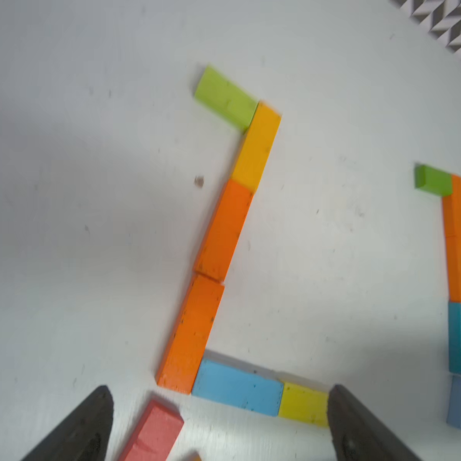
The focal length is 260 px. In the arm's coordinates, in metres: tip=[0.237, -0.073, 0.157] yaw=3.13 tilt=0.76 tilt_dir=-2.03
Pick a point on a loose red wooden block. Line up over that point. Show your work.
Loose red wooden block: at (155, 428)
Going straight down, the gripper lands at: (148, 342)
Error right in the picture ≈ 0.006 m
Error up in the picture ≈ -0.058 m
Picture right, in the arm's axes = (cos(yaw), sin(yaw)) = (cos(3.13), sin(3.13)) = (-1.000, 0.012)
Picture up, in the arm's axes = (-sin(yaw), cos(yaw)) = (-0.012, -1.000)
Move = error right * picture right + error up * picture up = 0.006 * (-1.000, 0.012) + (-0.058) * (-0.012, -1.000) = (-0.005, 0.058) m
New position = tip + move = (0.237, -0.073) + (-0.005, 0.058) = (0.232, -0.015) m
Length of the move = sqrt((-0.005)^2 + 0.058^2) = 0.058 m
Lined up before moving (within 0.02 m)? 0.058 >= 0.02, so no
